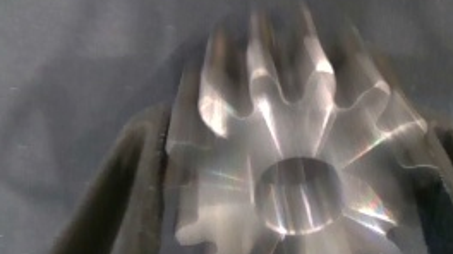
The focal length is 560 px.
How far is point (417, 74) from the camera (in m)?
0.144
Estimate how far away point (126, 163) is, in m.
0.100
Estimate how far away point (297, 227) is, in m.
0.107
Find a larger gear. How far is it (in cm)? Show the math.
Location: (289, 172)
Endpoints: (172, 123), (366, 164)
Size in pixels = √((366 − 172)² + (164 − 123)²) = 198 px
Real size ≈ 3.8 cm
Distance = focal length × real size / size in pixels = 560 × 3.8 / 198 = 10.7 cm
